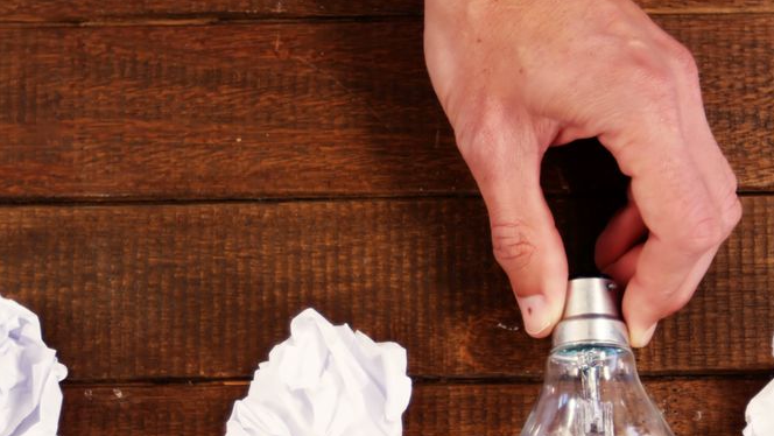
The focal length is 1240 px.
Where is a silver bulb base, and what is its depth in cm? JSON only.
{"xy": [591, 316], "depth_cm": 45.0}
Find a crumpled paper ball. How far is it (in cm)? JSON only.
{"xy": [318, 423], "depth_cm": 47.0}
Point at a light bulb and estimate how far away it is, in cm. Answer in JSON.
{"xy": [596, 434], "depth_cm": 45.2}
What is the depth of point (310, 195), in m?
0.508
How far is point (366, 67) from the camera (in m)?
0.509
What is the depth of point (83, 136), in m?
0.512
